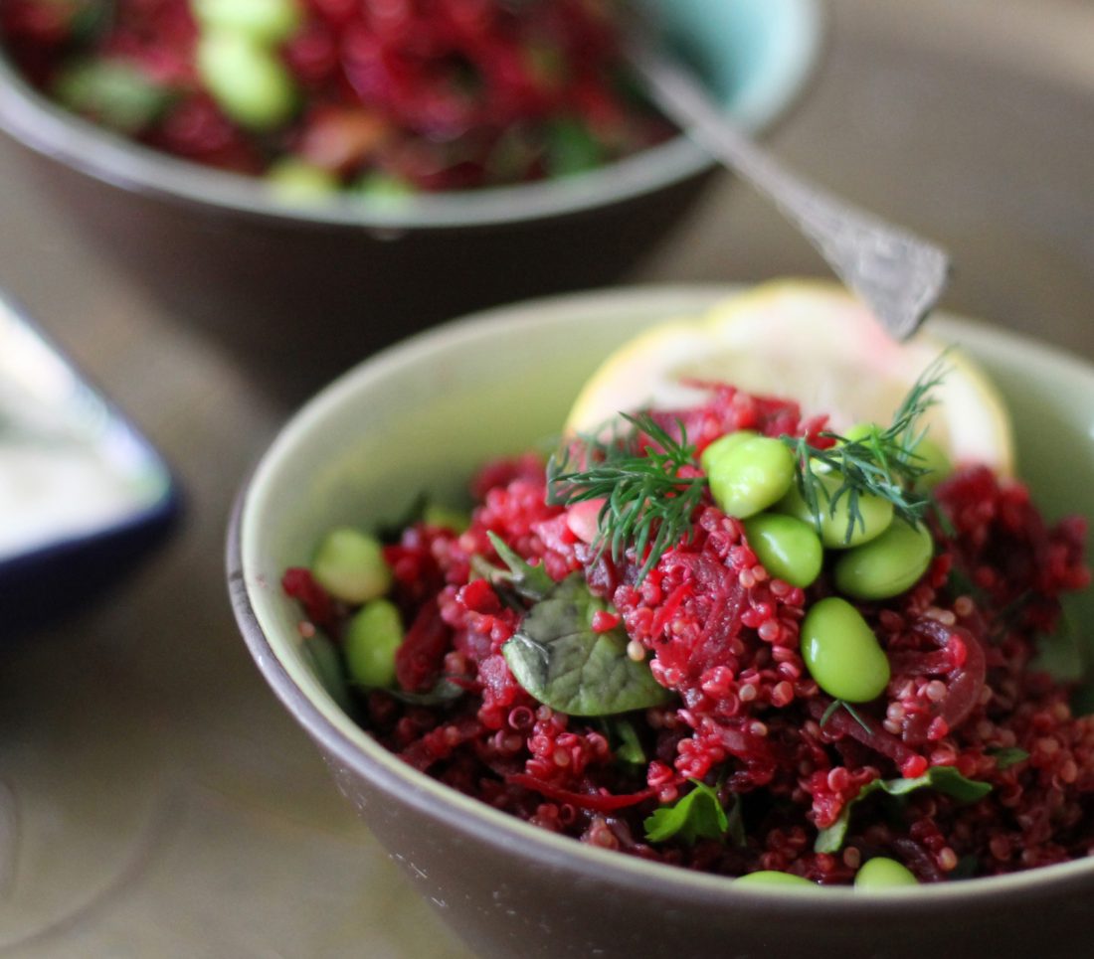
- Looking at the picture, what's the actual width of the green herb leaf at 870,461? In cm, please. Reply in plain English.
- In reality, the green herb leaf at 870,461 is 1.5 centimeters wide.
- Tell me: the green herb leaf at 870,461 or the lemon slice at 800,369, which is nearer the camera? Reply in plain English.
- Of the green herb leaf at 870,461 and the lemon slice at 800,369, the one in front from the camera's view is the green herb leaf.
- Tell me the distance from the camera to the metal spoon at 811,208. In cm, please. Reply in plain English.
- The depth of the metal spoon at 811,208 is 32.6 centimeters.
